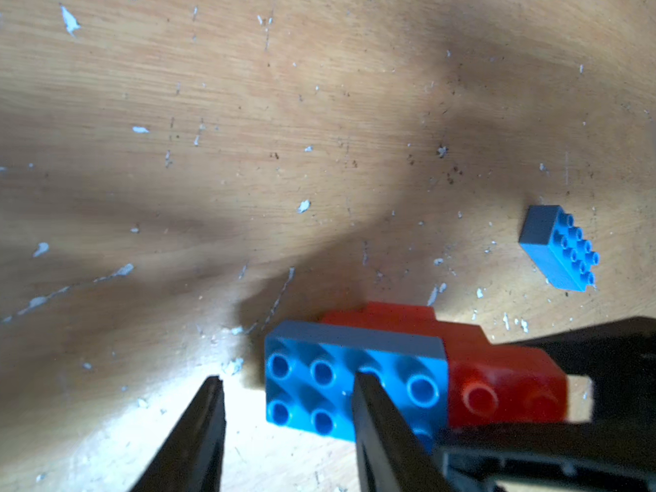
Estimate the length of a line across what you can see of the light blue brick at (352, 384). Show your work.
Real size ≈ 6.1 cm
Opposite edges: (265, 374), (447, 395)
Apparent size = √((447 - 265)² + (395 - 374)²) = 183 px
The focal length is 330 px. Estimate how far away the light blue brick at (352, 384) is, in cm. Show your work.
Distance from the camera = focal length · real size / apparent size = 330 · 6.1 / 183 = 11.0 cm
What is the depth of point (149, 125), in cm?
12.2
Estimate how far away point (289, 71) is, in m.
0.150
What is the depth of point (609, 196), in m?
0.324
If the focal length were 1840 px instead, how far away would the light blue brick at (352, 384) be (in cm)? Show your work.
Distance from the camera = focal length · real size / apparent size = 1840 · 6.1 / 183 = 61.3 cm
